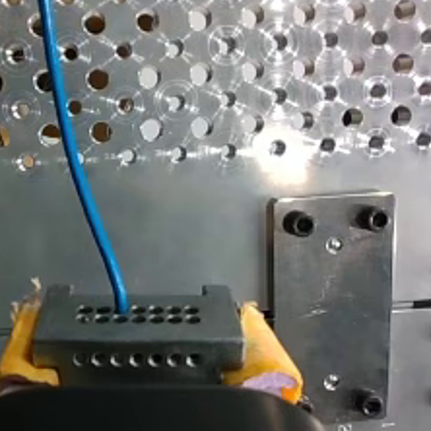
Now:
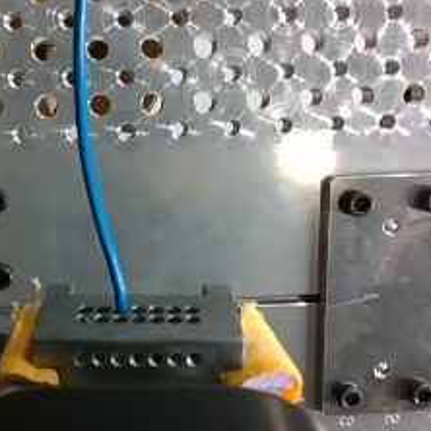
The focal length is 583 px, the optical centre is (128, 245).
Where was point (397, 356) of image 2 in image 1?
[345, 368]
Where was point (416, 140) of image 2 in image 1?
[356, 161]
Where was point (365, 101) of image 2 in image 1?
[306, 126]
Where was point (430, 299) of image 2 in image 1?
[375, 313]
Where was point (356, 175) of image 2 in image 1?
[298, 197]
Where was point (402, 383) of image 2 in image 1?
[352, 394]
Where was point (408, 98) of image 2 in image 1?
[347, 121]
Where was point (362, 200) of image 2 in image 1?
[303, 222]
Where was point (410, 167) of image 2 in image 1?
[351, 187]
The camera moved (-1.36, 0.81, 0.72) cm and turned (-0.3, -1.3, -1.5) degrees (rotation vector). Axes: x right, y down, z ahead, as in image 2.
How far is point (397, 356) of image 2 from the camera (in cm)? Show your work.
Match in image 1: (345, 368)
Lens distortion: small
Corrected for the turn = (345, 368) rotated by (0.3, 1.3, 1.5) degrees = (357, 372)
Shift in x = 357 - 397 = -40 px
Pixels from centre = 357 - 128 = 229 px
Depth = (focal length * move right - pixels from centre * move ahead) / shift = (583 * (-1.36) - 229 * 0.72) / (-40) = (-792.88 - 164.88) / (-40) = -957.76 / (-40) = 23.9 cm
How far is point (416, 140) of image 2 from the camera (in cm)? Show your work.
Match in image 1: (356, 161)
Lens distortion: small
Corrected for the turn = (356, 161) rotated by (0.3, 1.3, 1.5) degrees = (374, 163)
Shift in x = 374 - 416 = -42 px
Pixels from centre = 374 - 128 = 246 px
Depth = (focal length * move right - pixels from centre * move ahead) / shift = (583 * (-1.36) - 246 * 0.72) / (-42) = (-792.88 - 177.12) / (-42) = -970 / (-42) = 23.1 cm
